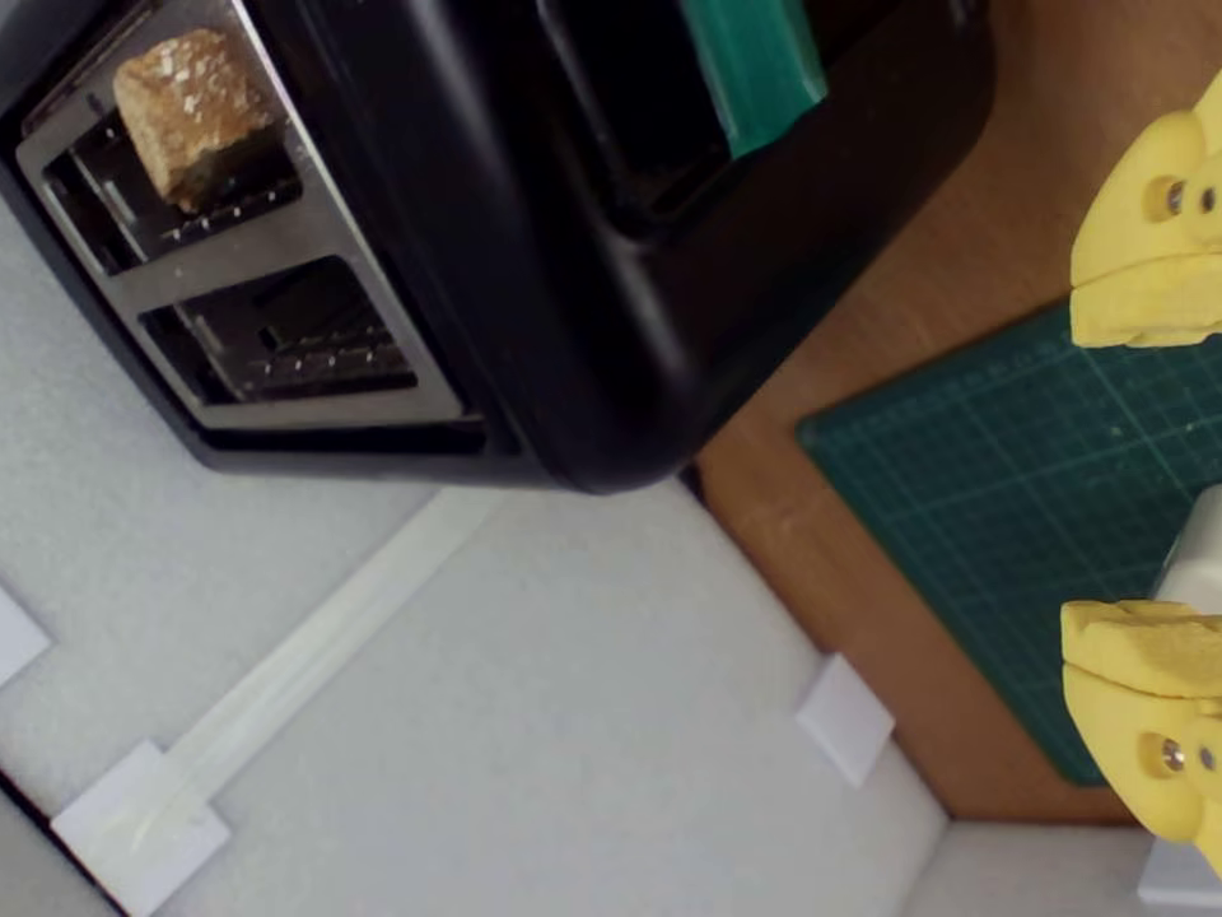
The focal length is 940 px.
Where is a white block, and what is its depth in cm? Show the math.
Pixel: (848, 724)
Endpoints: (814, 682), (878, 757)
Size in the image = √((878 - 814)² + (757 - 682)²) = 99 px
Real size ≈ 8.0 cm
Depth = focal length × real size / size in the image = 940 × 8.0 / 99 = 76.0 cm
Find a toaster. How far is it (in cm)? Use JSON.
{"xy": [497, 278], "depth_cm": 28.3}
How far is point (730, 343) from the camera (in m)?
0.31
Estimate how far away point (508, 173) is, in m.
0.26
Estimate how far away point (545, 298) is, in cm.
28.1
